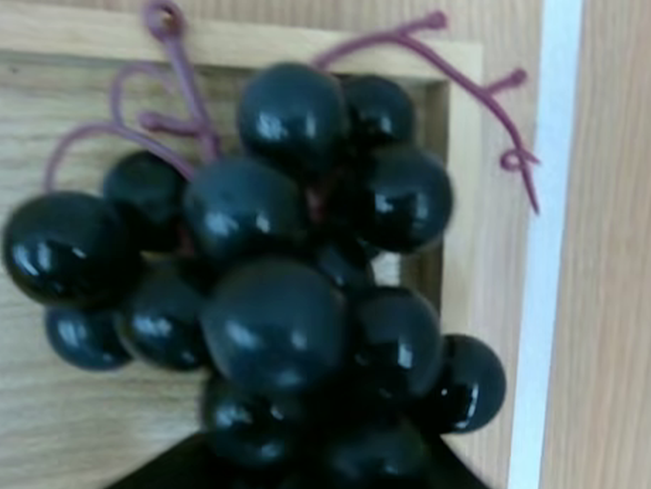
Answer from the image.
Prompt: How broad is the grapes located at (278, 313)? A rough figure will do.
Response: 2cm

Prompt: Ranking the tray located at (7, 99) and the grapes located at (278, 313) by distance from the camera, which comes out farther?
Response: the tray

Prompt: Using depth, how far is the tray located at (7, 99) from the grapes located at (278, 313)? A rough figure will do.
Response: 8cm

